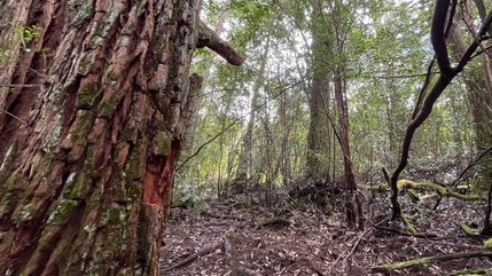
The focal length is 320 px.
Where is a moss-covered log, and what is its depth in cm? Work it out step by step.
Location: (436, 189)
Edges: (398, 181), (482, 198)
Apparent span = √((482 - 398)² + (198 - 181)²) = 86 px
Physical span ≈ 111.6 cm
Distance from the camera = focal length × physical span / apparent span = 320 × 111.6 / 86 = 415.3 cm
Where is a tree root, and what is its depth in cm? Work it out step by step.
Location: (190, 259)
Edges: (159, 271), (221, 244)
Apparent span = √((221 - 159)² + (271 - 244)²) = 68 px
Physical span ≈ 58.0 cm
Distance from the camera = focal length × physical span / apparent span = 320 × 58.0 / 68 = 272.9 cm
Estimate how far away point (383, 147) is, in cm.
560.7
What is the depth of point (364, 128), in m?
5.569
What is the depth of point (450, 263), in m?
2.436
